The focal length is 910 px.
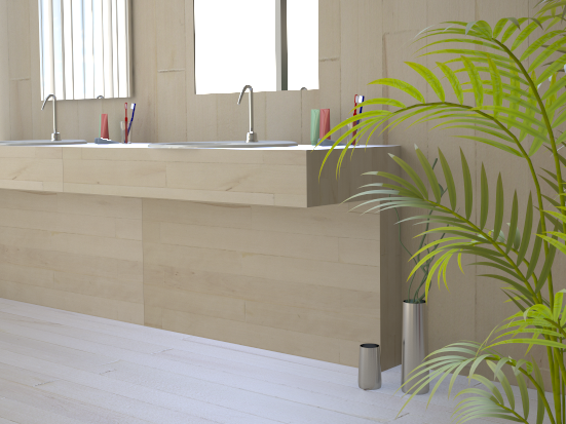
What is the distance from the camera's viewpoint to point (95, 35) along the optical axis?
13.6 feet

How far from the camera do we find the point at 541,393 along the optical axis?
63.6 inches

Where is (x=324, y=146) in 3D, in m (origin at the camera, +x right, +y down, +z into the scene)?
(0.14, -0.23, 3.11)

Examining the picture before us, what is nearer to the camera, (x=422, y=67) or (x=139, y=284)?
(x=422, y=67)

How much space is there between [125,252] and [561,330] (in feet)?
9.06

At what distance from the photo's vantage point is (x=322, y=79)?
3.36m

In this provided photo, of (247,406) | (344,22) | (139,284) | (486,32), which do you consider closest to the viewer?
(486,32)

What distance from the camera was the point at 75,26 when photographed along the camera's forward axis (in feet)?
13.8

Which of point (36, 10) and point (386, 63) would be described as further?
point (36, 10)

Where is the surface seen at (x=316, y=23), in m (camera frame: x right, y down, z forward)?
(0.13, -0.70, 3.36)

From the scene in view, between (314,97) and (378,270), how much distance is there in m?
0.72

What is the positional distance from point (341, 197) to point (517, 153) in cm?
135

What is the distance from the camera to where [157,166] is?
3187 mm

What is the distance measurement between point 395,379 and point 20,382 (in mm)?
1256

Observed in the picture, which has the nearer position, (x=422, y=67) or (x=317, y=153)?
(x=422, y=67)

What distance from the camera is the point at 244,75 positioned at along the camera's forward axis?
361 centimetres

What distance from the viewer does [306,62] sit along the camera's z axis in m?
3.40

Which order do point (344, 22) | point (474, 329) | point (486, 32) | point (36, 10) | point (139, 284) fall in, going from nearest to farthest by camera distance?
point (486, 32) < point (474, 329) < point (344, 22) < point (139, 284) < point (36, 10)

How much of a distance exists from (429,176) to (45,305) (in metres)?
3.07

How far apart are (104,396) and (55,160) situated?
1.07 meters

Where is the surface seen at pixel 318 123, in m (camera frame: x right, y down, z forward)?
(0.13, -0.32, 3.29)

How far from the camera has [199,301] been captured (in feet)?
12.1

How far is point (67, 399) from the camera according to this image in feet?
9.43
